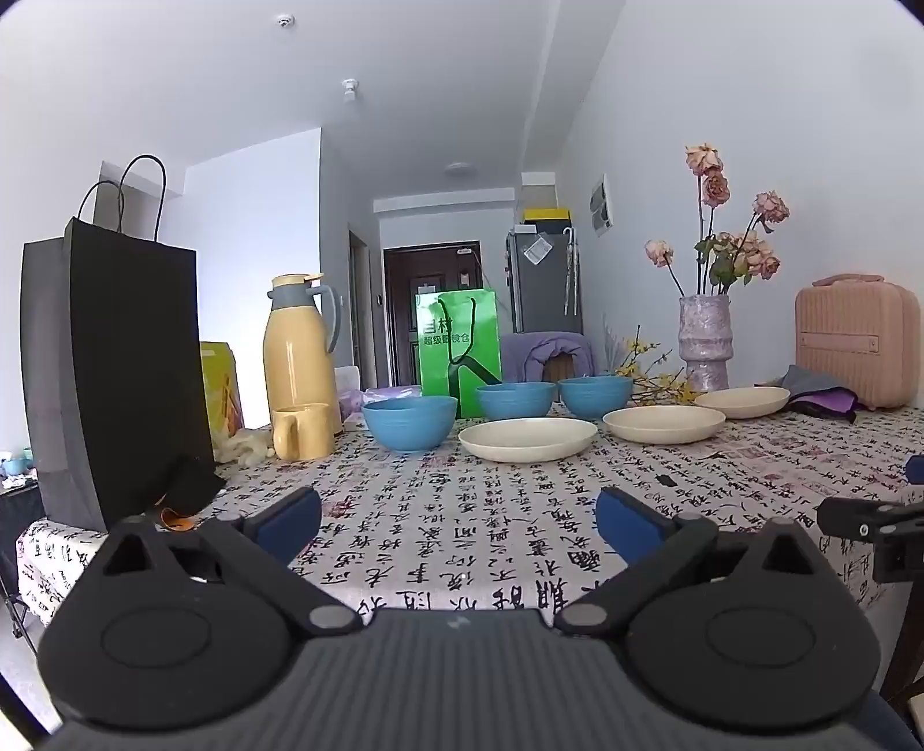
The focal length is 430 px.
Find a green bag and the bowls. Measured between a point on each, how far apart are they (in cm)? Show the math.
Green bag: at (459, 347), depth ≈ 91.3 cm
Bowls: at (515, 399), depth ≈ 73.6 cm
Offset across the image ≈ 14.2 cm
Depth offset = 91.3 − 73.6 = 17.7 cm
Distance = √(offset across the image² + depth offset²) = √(14.2² + 17.7²) = 22.7 cm
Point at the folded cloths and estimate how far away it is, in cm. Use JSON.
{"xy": [820, 393], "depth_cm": 57.3}
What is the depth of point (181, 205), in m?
2.97
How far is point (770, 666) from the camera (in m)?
0.04
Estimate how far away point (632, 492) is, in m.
0.40
